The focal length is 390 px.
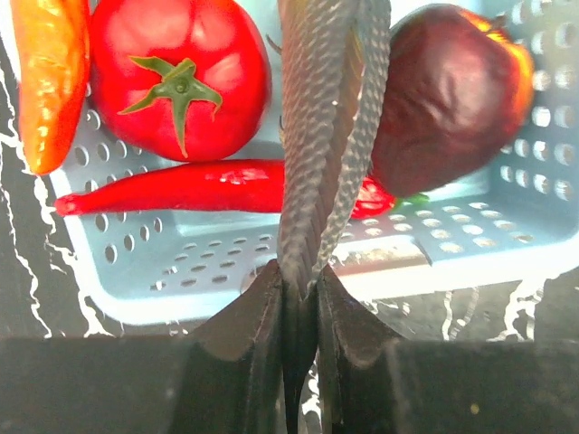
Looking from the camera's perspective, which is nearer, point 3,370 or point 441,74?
point 3,370

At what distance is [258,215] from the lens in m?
0.239

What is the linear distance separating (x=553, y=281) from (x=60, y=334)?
0.330 m

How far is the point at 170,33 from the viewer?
0.154 meters

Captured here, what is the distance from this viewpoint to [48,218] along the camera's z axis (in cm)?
25.5

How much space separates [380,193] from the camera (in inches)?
7.74

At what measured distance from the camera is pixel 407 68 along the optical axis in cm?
15.3

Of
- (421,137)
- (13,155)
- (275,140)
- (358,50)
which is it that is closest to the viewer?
(358,50)

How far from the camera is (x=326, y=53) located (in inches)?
4.45

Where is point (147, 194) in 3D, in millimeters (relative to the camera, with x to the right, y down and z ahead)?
(-64, -10, 179)

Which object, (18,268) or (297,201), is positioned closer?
(297,201)

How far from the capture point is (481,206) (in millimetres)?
203

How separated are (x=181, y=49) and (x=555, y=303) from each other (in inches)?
10.16

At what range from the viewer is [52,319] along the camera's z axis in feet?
0.899

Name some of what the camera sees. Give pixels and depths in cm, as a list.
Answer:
- blue basket [507,244]: 15.7 cm
- tomato [177,77]: 15.9 cm

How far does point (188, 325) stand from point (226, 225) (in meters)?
0.076

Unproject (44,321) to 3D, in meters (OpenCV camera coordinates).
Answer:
(-0.170, 0.073, 0.275)

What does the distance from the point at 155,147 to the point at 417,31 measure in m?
0.120
